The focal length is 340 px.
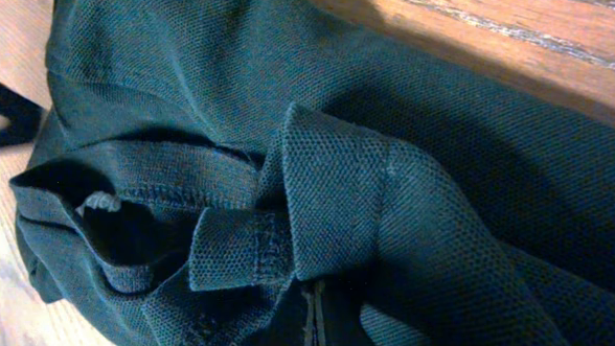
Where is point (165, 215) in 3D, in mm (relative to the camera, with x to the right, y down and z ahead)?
(-57, 17, 138)

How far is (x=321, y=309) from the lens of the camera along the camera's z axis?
70mm

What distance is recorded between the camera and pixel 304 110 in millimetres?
78

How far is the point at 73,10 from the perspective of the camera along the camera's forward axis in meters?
0.137

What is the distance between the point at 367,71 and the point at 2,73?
1.089 ft

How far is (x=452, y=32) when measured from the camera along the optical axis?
9.8cm

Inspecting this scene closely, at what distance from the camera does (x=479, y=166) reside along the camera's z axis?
88 millimetres

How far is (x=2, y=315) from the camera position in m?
0.263

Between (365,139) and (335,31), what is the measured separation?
0.169 feet

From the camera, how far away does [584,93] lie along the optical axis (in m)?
0.081

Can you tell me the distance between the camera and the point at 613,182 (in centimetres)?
7.5

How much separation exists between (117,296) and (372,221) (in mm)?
99

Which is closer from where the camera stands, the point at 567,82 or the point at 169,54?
the point at 567,82

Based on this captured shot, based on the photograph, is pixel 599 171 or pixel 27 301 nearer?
pixel 599 171

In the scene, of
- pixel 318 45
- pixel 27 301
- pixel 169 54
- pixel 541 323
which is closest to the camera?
pixel 541 323

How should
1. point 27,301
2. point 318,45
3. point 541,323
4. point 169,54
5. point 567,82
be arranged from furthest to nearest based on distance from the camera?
point 27,301 > point 169,54 > point 318,45 > point 567,82 > point 541,323

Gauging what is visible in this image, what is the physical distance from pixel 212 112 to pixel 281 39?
3.5cm

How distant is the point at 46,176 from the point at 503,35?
0.179 meters

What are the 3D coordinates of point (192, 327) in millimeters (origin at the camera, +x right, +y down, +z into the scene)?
(-34, 46, 100)

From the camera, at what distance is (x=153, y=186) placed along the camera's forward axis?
130mm

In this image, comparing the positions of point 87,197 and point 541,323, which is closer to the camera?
point 541,323

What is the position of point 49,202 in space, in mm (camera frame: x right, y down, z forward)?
(-102, 12, 135)

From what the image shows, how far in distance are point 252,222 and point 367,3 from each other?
0.081m
